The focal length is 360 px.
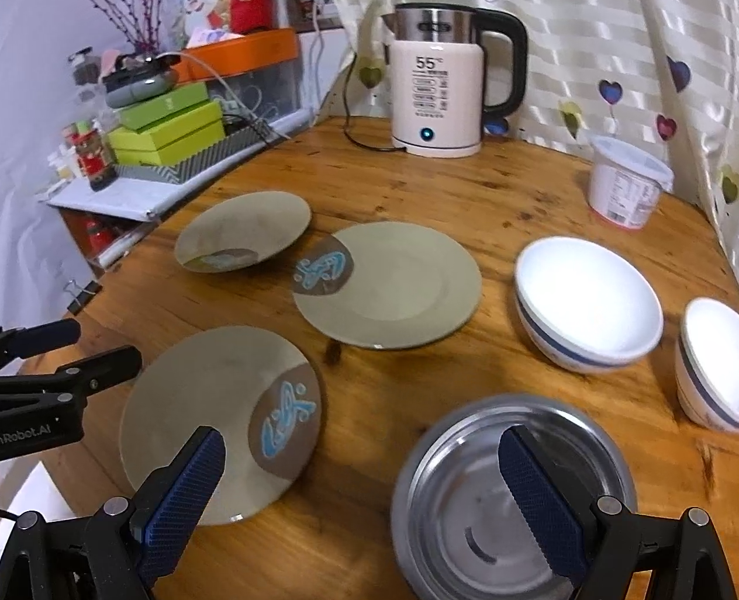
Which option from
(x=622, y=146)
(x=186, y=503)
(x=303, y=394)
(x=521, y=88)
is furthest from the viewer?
(x=521, y=88)

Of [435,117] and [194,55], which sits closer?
[435,117]

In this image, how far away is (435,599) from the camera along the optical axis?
0.356 ft

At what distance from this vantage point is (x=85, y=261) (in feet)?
3.06

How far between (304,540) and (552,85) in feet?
2.32

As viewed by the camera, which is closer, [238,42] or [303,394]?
[303,394]

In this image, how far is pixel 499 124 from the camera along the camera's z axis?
564 mm

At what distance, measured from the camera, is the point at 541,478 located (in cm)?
7.9

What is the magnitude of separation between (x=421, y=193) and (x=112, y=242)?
3.116ft

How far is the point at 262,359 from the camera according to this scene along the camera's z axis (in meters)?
0.24

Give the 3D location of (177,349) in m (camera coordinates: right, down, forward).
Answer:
(-0.150, 0.037, 0.250)

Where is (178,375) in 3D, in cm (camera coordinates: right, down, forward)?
(-14.4, 5.5, 23.9)

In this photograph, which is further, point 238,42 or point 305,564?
point 238,42

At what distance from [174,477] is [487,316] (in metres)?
0.25

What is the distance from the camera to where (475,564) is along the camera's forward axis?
0.14 metres

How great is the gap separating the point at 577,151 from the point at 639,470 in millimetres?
571

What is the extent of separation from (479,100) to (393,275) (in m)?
0.34

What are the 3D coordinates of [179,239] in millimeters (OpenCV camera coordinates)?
(-207, -70, 352)

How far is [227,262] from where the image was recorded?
0.32 metres

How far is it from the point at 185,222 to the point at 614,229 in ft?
1.77

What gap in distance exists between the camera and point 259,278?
0.32 meters

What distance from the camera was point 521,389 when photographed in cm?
22.4

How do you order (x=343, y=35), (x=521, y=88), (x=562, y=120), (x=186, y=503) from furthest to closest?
(x=343, y=35) → (x=562, y=120) → (x=521, y=88) → (x=186, y=503)
